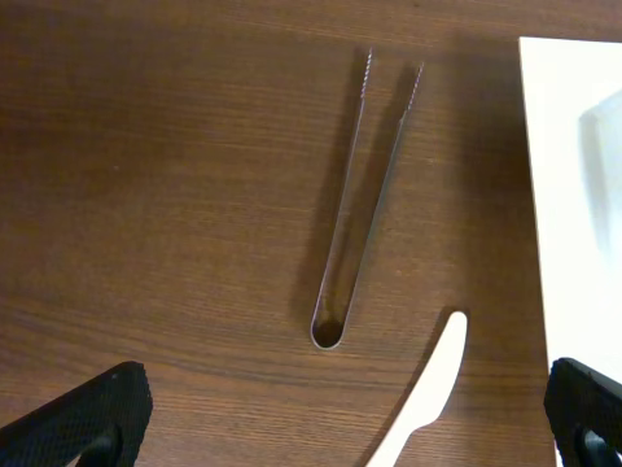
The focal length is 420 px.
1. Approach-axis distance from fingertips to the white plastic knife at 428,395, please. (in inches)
The forward offset of the white plastic knife at 428,395 from the gripper's fingertips along the gripper's axis is 5.1 inches.
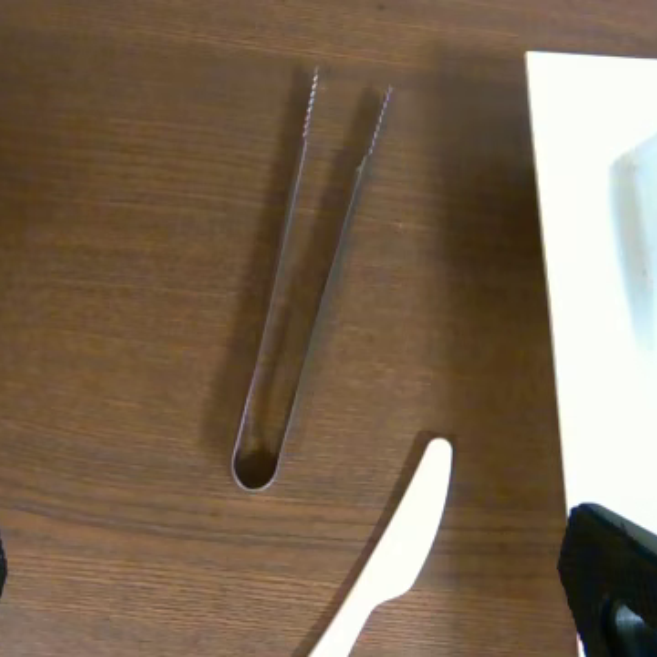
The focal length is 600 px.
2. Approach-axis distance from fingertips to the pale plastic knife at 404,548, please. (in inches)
The forward offset of the pale plastic knife at 404,548 from the gripper's fingertips along the gripper's axis is 5.2 inches.
